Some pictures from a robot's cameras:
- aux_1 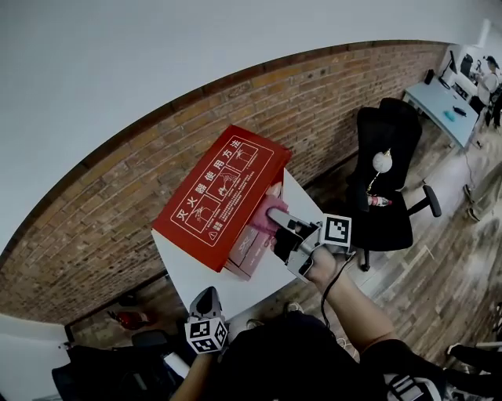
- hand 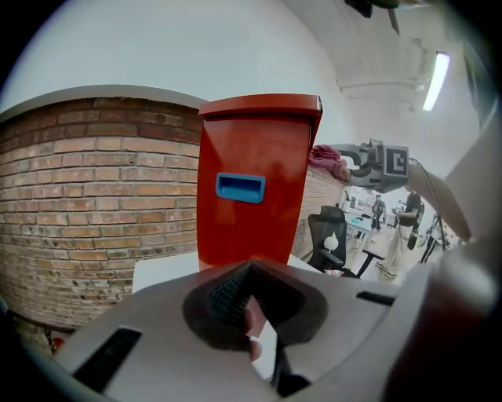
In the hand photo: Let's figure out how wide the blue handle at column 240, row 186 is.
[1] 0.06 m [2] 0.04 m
2
